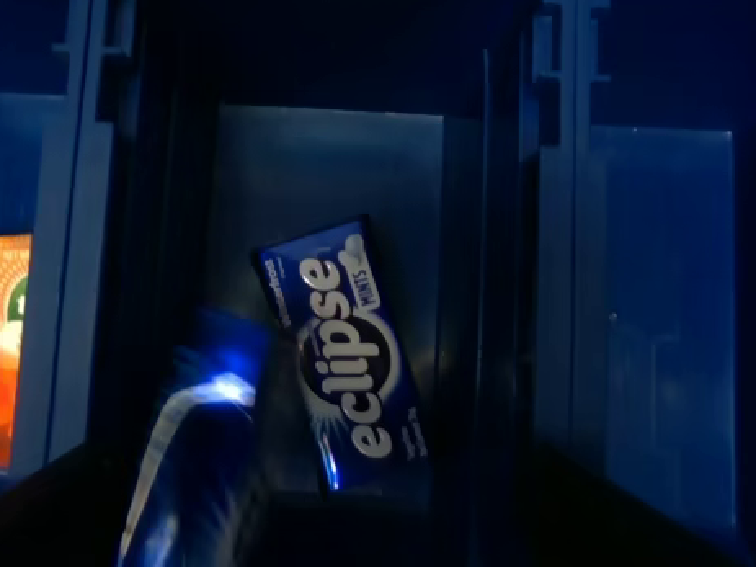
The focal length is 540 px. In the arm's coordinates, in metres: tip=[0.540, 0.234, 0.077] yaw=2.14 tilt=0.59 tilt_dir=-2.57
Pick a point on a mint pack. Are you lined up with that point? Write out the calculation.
Mint pack: at (346, 355)
Spot straight below the gripper: (330, 395)
Gap right in the picture ≈ 0.004 m
Gap up in the picture ≈ 0.013 m
Picture right, in the arm's axes = (cos(yaw), sin(yaw)) = (cos(2.14), sin(2.14)) = (-0.539, 0.842)
Picture up, in the arm's axes = (-sin(yaw), cos(yaw)) = (-0.842, -0.539)
Move = gap right × picture right + gap up × picture up = 0.004 × (-0.539, 0.842) + 0.013 × (-0.842, -0.539) = (-0.013, -0.004) m
Target = tip + move = (0.540, 0.234) + (-0.013, -0.004) = (0.527, 0.230) m
Distance to move = √((-0.013)² + (-0.004)²) = 0.014 m
Lined up (within 0.02 m)? 0.014 < 0.02, so yes
